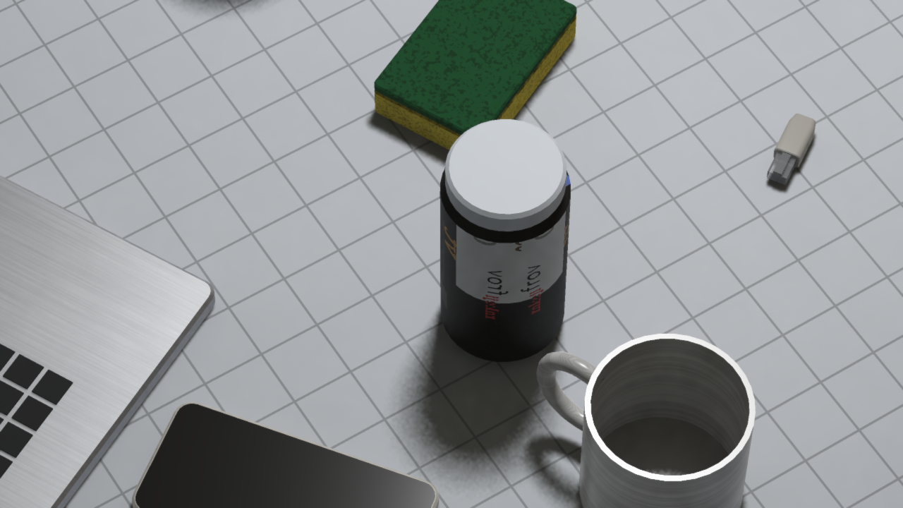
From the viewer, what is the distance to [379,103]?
74.23 inches

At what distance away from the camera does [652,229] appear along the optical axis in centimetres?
185.4

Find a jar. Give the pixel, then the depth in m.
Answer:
[504, 240], 1.700 m

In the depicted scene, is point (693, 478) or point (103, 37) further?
point (103, 37)

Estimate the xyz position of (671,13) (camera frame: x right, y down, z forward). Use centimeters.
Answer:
(12.9, -14.1, 193.6)

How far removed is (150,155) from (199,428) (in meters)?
0.188

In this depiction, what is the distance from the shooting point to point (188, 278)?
1.822 meters

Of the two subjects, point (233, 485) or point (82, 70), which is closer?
point (233, 485)

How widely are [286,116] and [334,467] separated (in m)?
0.238

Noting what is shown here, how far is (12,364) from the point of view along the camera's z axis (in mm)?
1790

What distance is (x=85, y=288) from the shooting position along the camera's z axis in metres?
1.818

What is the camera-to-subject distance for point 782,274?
6.029 feet

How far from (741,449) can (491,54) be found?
0.322 m

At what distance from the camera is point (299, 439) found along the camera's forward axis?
1770 mm

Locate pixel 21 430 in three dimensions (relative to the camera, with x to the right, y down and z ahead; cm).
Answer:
(-23.0, 9.5, 176.8)

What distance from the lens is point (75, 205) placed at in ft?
6.111

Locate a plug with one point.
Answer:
(791, 147)

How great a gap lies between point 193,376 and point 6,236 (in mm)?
136
